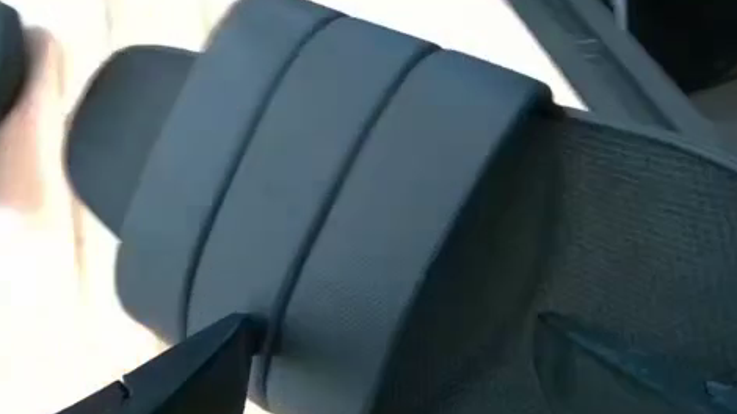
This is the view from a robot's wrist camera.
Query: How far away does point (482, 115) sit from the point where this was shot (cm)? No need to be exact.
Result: 11 cm, roughly.
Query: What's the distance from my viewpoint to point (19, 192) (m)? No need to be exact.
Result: I'd say 0.31 m.
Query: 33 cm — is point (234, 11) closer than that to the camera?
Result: Yes.
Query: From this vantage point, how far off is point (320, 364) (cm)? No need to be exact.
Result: I'd estimate 11 cm.
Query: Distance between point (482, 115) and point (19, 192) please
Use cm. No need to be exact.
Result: Around 31 cm, point to point.
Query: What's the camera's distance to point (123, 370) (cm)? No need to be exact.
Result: I'd say 21 cm.
